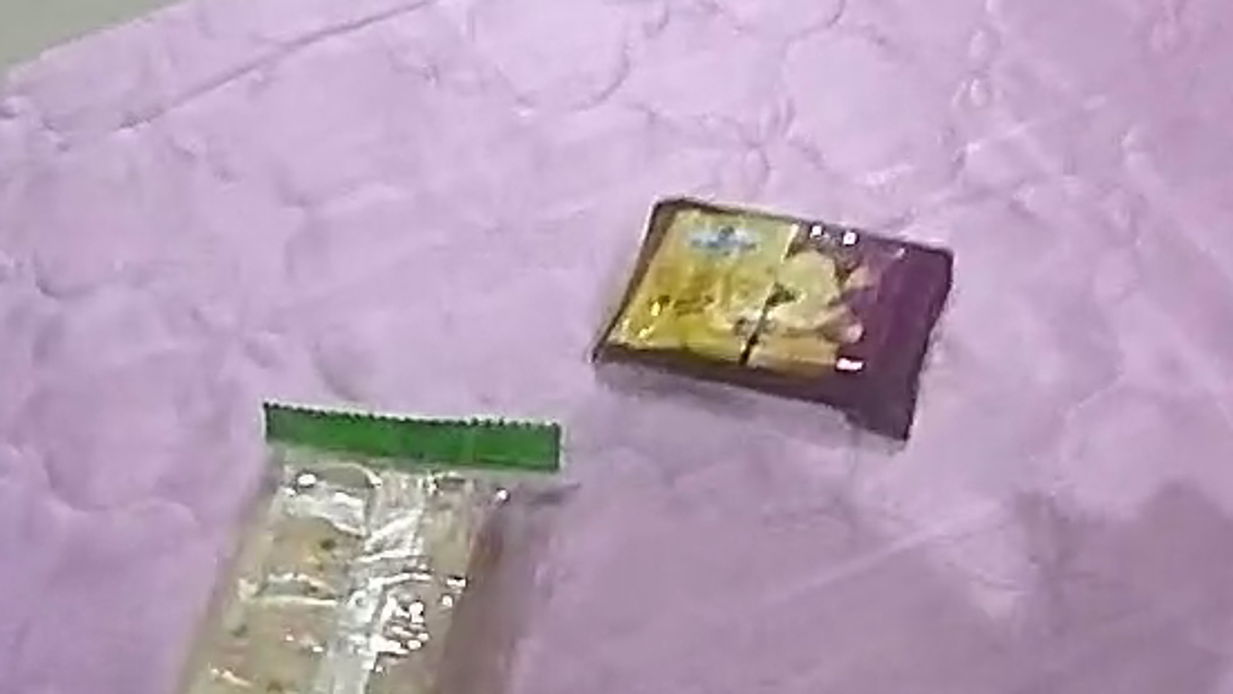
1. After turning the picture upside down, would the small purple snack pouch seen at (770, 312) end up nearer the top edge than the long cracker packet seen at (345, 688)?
no
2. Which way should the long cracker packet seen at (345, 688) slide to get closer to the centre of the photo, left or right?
right
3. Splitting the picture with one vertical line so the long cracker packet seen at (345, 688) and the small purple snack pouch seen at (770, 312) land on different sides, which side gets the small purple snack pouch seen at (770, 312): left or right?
right
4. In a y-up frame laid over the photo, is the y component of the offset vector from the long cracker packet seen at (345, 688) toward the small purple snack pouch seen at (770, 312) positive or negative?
positive
